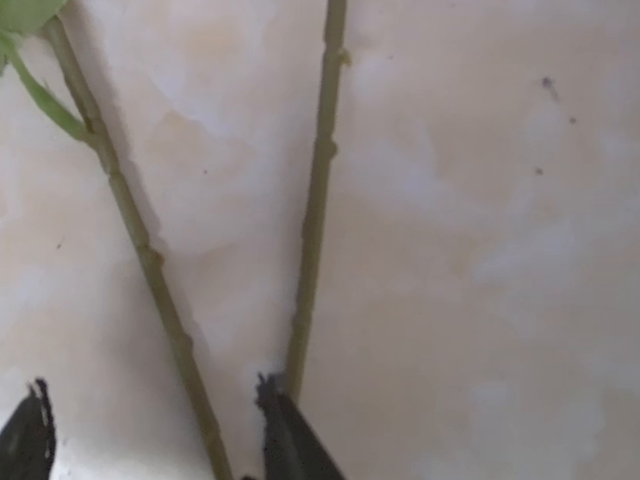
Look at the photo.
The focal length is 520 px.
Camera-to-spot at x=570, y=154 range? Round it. 13 centimetres
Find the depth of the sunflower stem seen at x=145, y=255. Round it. 11 centimetres
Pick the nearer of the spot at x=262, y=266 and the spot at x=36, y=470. the spot at x=36, y=470
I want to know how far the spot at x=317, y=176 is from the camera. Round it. 12 centimetres
